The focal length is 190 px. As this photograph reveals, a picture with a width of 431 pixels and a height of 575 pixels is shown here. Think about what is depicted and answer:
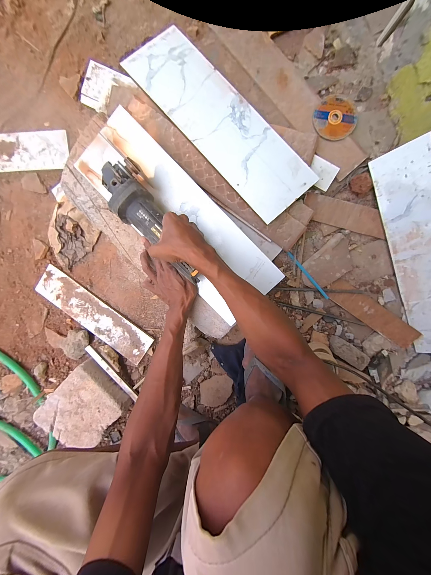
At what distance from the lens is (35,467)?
0.897 feet

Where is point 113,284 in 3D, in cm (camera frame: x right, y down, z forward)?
(-30.5, -0.9, 56.0)

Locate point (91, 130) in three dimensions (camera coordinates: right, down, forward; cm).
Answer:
(-27.0, -34.3, 41.1)

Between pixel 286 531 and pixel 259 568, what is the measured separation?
2.3 cm

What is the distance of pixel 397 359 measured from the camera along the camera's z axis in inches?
20.00

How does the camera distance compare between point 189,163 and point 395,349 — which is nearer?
point 189,163

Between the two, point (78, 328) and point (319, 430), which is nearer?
point (319, 430)

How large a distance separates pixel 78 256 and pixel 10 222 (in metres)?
0.232

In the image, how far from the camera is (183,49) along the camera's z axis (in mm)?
429

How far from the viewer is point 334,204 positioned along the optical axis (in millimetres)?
466

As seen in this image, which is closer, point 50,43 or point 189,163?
point 189,163

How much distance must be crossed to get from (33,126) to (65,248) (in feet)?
1.111

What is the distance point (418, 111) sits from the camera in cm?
37.2

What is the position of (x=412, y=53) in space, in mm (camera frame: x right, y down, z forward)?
(362, -431, 346)

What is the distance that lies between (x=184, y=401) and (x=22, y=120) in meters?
0.919

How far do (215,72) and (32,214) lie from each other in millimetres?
615

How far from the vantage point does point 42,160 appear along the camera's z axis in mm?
521

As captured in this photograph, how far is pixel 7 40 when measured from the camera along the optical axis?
491 millimetres

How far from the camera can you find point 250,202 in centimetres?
41.3

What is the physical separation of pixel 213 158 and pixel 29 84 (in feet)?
1.881

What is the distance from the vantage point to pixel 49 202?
0.543 m

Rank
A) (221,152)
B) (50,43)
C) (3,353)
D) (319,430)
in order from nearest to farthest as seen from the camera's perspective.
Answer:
(319,430) → (221,152) → (50,43) → (3,353)

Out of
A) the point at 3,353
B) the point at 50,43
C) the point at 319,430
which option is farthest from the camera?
the point at 3,353
